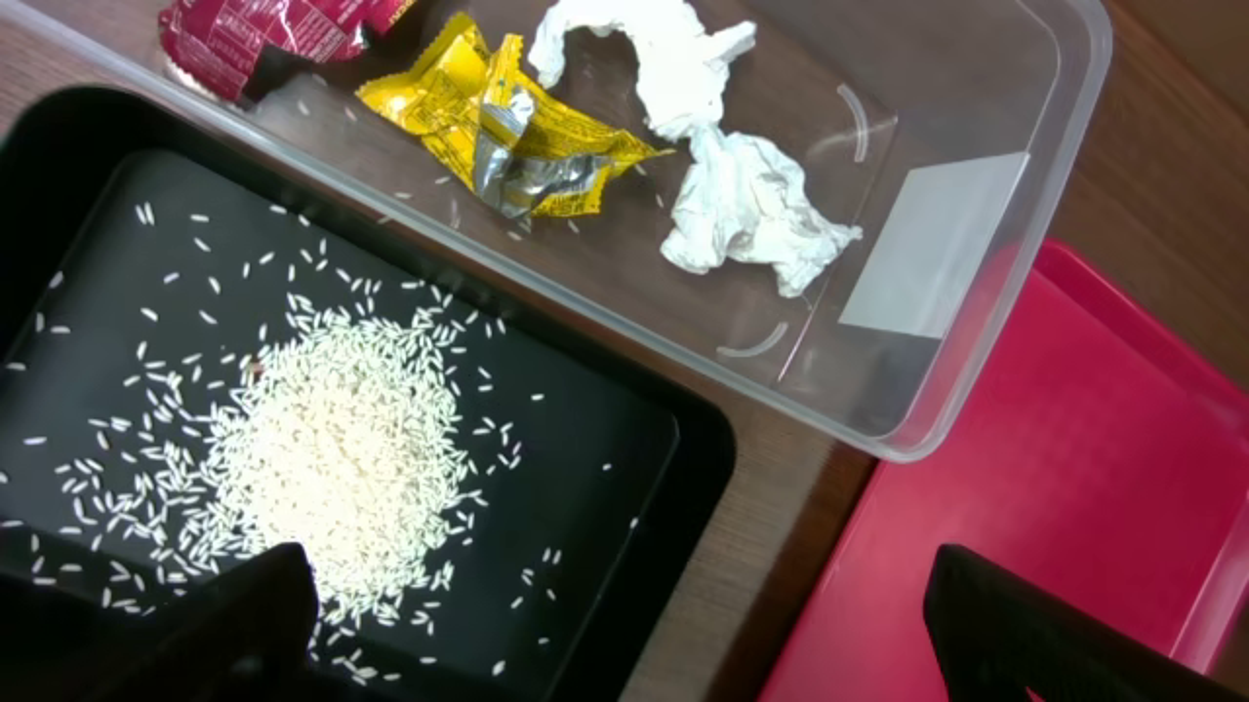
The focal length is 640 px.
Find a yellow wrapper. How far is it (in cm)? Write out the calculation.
Position in the image: (535, 156)
Opposite edges: (422, 54), (600, 200)
Size in the image = sqrt((600 - 422)^2 + (200 - 54)^2) = 230 px
Actual size ≈ 8.9 cm
Distance = focal length * actual size / size in the image = 640 * 8.9 / 230 = 24.8 cm
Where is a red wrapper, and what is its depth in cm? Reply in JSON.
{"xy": [219, 32], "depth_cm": 21.4}
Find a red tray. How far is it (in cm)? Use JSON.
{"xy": [1082, 480], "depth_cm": 37.5}
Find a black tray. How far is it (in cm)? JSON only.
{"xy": [102, 155], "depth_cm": 22.0}
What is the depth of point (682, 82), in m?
0.257
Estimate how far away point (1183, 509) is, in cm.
40.3
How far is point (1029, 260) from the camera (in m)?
0.230
